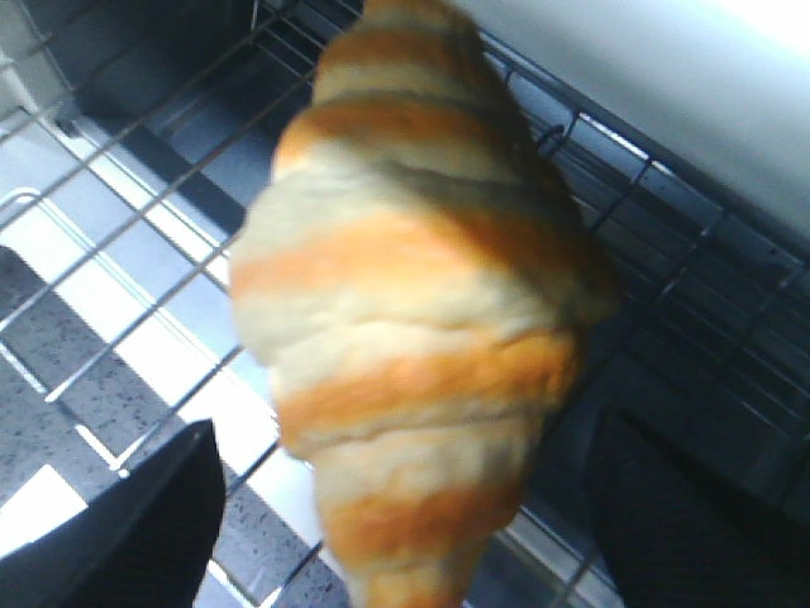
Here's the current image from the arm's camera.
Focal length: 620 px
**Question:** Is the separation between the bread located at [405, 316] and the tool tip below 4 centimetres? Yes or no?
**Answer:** Yes

